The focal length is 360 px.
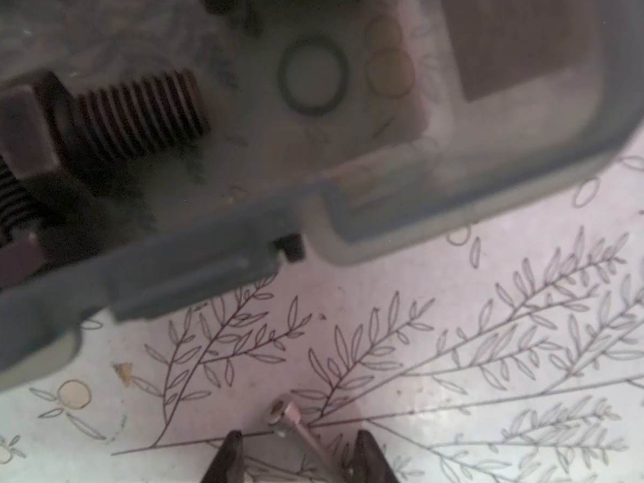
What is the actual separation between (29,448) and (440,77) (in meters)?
0.132

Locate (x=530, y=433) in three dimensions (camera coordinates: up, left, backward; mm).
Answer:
(-46, -53, -96)

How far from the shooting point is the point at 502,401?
0.094 metres

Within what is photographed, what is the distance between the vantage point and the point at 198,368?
0.089 meters

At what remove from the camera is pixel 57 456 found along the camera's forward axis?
9.2 cm

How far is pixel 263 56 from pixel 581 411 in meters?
0.111

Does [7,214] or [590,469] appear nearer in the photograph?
[7,214]

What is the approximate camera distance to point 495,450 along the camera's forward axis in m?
0.097

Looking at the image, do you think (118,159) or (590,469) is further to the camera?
(590,469)

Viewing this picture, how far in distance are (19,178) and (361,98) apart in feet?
0.217

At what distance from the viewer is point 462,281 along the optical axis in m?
0.088

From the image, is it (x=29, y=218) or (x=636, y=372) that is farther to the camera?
(x=636, y=372)

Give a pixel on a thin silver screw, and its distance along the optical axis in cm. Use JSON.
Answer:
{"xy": [301, 433], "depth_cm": 9.2}

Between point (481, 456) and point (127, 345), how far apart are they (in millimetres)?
94

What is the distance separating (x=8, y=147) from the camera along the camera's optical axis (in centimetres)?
5.9

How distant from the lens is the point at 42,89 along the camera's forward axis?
0.061 meters

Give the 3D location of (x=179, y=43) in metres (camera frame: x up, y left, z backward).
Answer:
(0.039, 0.030, -0.074)

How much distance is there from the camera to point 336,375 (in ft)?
0.299
